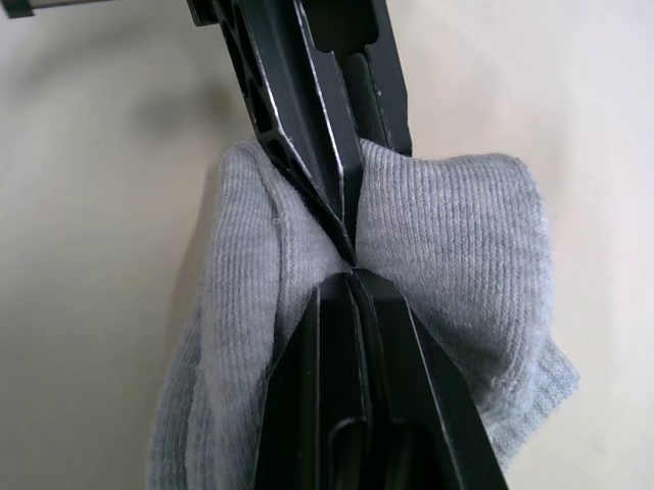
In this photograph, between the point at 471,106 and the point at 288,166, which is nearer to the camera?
the point at 288,166

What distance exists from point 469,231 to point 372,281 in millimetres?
22

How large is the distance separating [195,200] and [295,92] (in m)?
0.047

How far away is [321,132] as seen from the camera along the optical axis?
3.60 inches

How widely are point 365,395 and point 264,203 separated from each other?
5.1cm

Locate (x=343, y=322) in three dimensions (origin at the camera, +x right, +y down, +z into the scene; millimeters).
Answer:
(3, 13, 68)

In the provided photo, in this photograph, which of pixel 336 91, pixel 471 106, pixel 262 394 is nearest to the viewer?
pixel 262 394

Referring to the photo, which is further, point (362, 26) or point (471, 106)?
point (471, 106)

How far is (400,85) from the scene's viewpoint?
0.100 meters

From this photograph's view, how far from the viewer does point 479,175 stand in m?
0.082

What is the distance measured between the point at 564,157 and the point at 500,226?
9.7cm

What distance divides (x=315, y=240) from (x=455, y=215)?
0.032m

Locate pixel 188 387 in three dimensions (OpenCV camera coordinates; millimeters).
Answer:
(-28, 29, 81)

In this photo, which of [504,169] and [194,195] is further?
[194,195]

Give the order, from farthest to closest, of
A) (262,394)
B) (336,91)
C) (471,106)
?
(471,106) > (336,91) > (262,394)

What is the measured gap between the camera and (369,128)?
0.095m

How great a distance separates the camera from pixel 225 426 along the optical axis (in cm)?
6.5

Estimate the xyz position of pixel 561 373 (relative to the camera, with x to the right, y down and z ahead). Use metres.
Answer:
(0.049, 0.027, 0.083)

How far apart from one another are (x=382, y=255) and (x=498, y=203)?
27 millimetres

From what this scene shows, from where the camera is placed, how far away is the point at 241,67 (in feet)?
0.298

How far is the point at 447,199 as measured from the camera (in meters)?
0.084

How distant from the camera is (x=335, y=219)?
0.096 m

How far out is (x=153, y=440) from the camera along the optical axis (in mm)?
77
